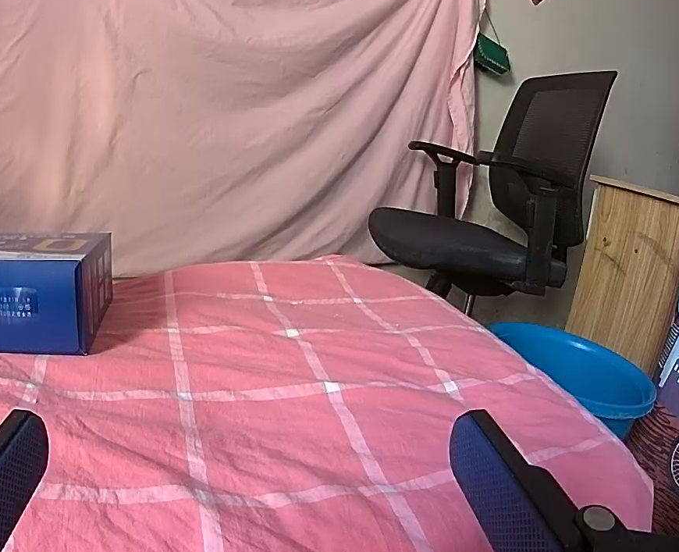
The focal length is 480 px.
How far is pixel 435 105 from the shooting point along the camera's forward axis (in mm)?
1508

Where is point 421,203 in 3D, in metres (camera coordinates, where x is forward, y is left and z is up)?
(1.582, -0.281, 0.240)

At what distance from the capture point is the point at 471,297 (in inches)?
49.15

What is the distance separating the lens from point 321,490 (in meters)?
0.251

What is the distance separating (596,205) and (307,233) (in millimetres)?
861

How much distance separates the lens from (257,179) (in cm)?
139.6

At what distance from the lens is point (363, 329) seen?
465 mm

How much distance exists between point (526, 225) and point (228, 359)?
118.9 centimetres

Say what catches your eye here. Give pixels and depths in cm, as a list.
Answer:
- pink sheet (179, 86): 124.2 cm
- pink checked cloth (241, 454): 26.7 cm
- blue cardboard box (12, 290): 28.9 cm

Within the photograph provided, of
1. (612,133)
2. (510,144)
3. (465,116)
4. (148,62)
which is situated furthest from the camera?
(612,133)

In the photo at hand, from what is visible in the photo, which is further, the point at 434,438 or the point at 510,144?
the point at 510,144

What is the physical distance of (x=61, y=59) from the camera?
42.69 inches

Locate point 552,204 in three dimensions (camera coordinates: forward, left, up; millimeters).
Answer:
(925, -450, 146)

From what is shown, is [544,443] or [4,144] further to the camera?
[4,144]

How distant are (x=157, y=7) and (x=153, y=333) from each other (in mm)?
1177

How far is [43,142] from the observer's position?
112.4cm

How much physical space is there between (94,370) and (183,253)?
1.113 meters

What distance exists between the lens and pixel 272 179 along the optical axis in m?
1.407
